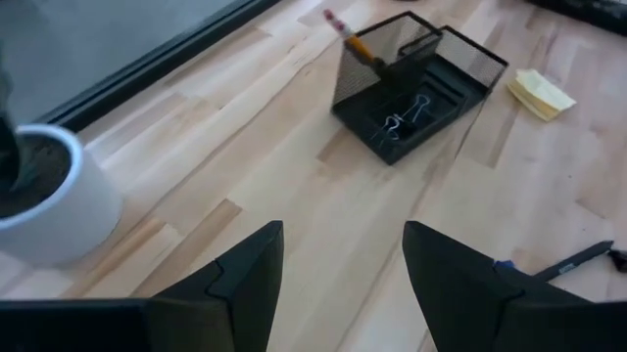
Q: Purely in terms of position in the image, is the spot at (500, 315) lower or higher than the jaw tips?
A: lower
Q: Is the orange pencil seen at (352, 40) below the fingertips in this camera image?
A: no
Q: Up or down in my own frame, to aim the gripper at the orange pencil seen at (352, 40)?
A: up
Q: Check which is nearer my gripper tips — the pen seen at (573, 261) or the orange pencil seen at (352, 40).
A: the orange pencil
